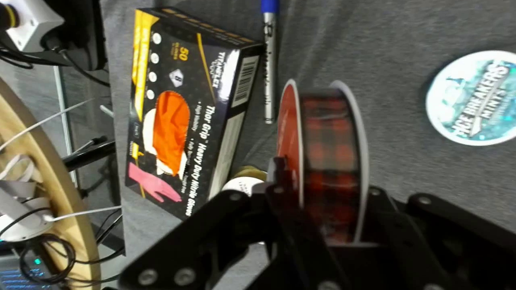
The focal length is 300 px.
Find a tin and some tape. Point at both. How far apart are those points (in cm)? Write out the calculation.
Tin: at (473, 99), depth: about 24.6 cm
Tape: at (333, 149), depth: about 12.2 cm
Offset in the image plane: about 15.4 cm
Depth offset = 24.6 - 12.2 = 12.4 cm
Distance = sqrt(offset in the image plane^2 + depth offset^2) = sqrt(15.4^2 + 12.4^2) = 19.8 cm
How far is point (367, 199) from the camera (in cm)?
12.3
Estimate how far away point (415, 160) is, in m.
0.30
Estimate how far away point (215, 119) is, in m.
0.32
